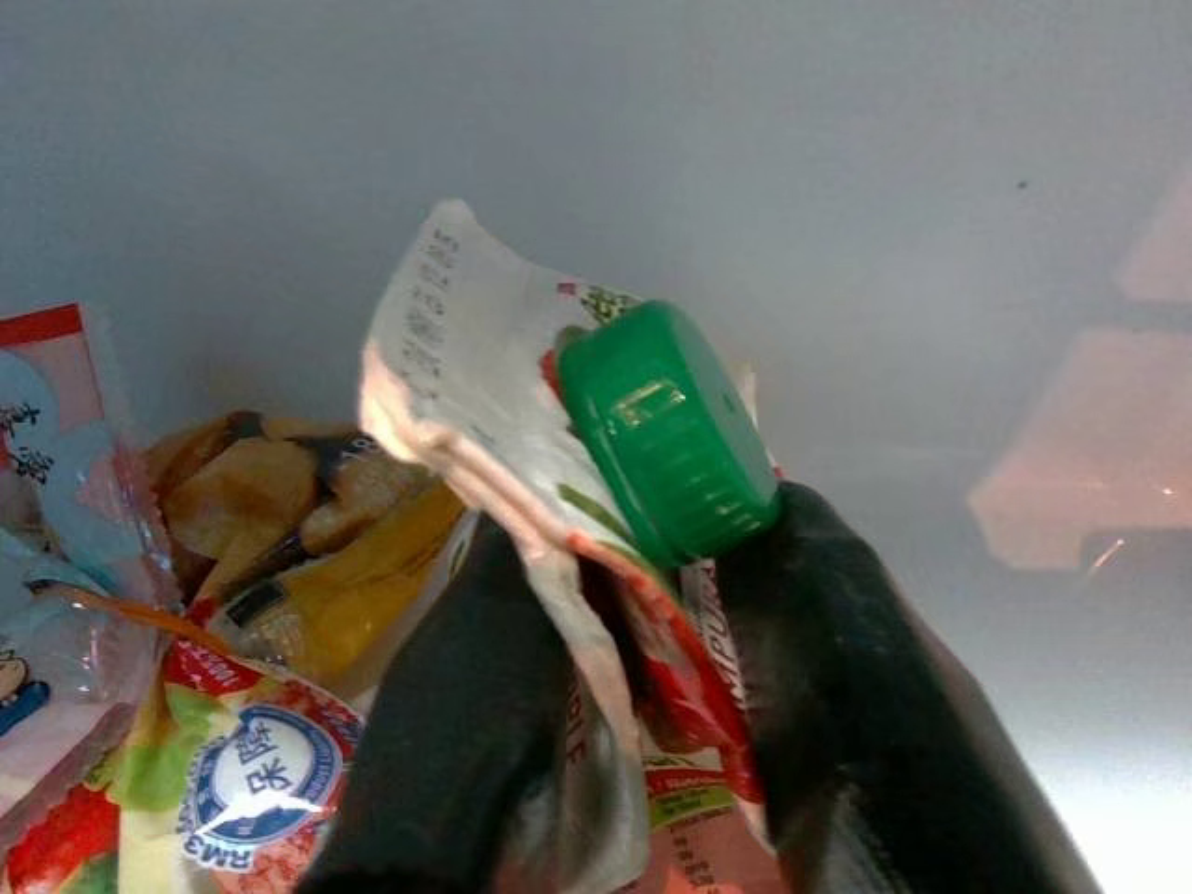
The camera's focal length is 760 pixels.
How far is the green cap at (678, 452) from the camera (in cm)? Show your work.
True size ≈ 2.6 cm
Opposite edges: (609, 323), (729, 546)
Apparent size = √((729 - 609)² + (546 - 323)²) = 253 px
Distance = focal length · true size / apparent size = 760 · 2.6 / 253 = 7.8 cm
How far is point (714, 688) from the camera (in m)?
0.070
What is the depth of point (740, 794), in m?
0.068
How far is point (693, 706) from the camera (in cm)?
7.1
